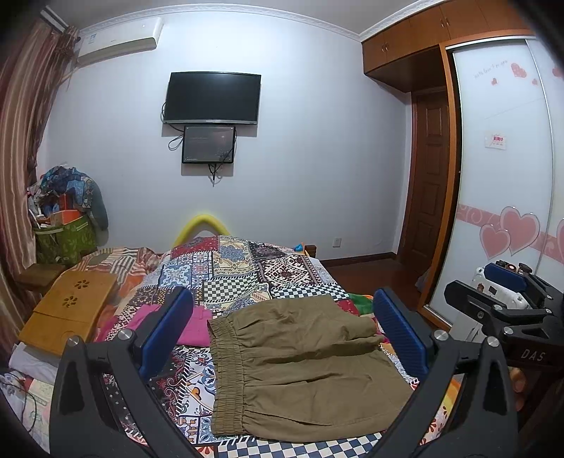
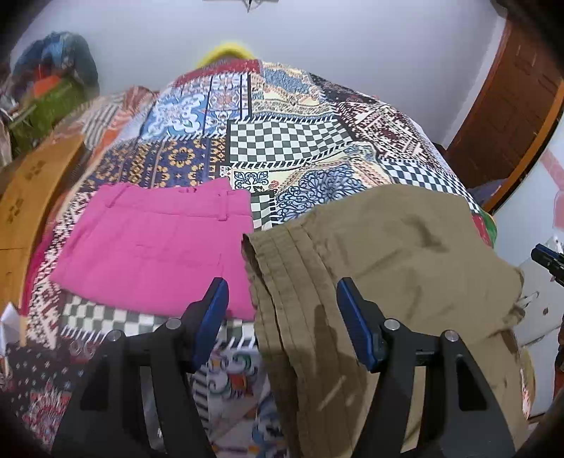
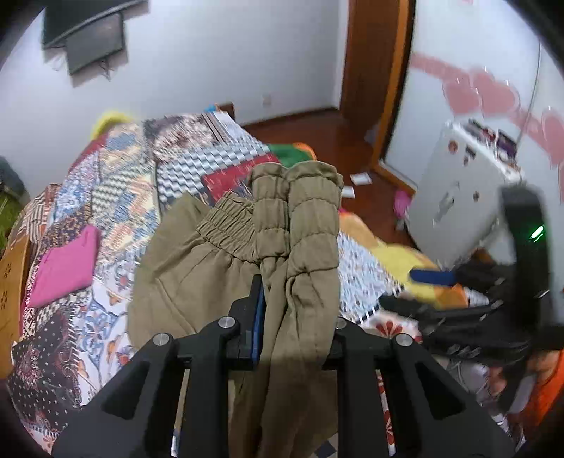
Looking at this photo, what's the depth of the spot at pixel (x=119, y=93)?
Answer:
89.5 centimetres
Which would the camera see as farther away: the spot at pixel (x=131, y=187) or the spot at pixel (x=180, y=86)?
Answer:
The spot at pixel (x=180, y=86)
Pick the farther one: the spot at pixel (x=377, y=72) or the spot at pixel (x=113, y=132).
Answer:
The spot at pixel (x=377, y=72)
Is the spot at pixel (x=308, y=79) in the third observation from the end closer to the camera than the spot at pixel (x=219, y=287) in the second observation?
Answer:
Nope
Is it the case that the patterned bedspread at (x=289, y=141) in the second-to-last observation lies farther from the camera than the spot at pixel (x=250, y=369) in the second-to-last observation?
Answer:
Yep
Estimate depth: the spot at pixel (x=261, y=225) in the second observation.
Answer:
26.0 centimetres
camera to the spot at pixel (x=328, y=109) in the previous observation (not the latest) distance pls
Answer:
38.5 centimetres
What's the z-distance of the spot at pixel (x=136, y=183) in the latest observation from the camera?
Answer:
36.4 centimetres
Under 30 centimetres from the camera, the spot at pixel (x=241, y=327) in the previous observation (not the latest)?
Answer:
Yep
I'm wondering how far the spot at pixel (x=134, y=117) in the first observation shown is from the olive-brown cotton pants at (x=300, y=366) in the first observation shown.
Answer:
188.1 centimetres
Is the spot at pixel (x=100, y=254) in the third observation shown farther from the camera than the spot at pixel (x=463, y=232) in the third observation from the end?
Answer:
Nope
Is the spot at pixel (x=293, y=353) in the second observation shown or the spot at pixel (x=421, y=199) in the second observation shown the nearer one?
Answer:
The spot at pixel (x=293, y=353) in the second observation shown
